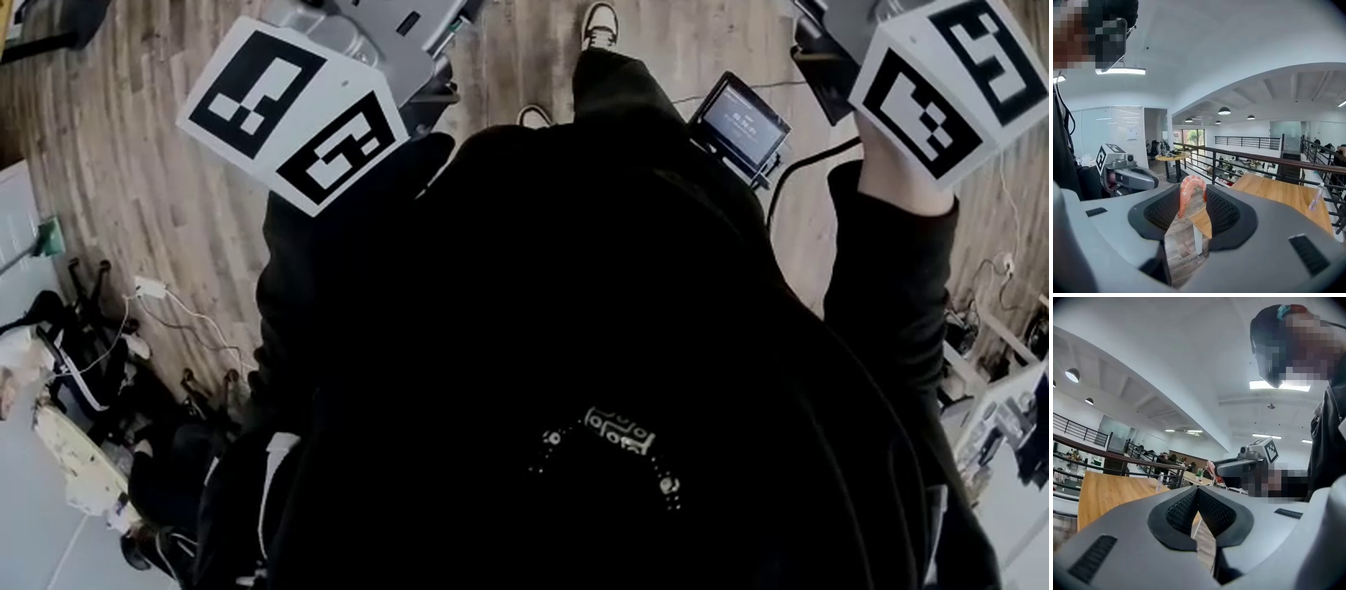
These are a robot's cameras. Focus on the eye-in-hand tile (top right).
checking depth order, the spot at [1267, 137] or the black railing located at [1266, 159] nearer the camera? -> Weighing the spot at [1267, 137] against the black railing located at [1266, 159] for camera distance, the nearer is the black railing located at [1266, 159].
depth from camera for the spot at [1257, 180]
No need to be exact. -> Along the camera's viewing axis, the spot at [1257, 180] is 0.8 meters out.
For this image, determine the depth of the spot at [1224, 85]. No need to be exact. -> Relative to the camera, the spot at [1224, 85] sits at a depth of 1.1 meters.
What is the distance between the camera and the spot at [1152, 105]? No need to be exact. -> Seen from the camera, the spot at [1152, 105] lies at a depth of 2.3 meters.
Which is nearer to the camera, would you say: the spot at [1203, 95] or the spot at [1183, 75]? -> Between the spot at [1203, 95] and the spot at [1183, 75], the lens is nearest to the spot at [1203, 95].
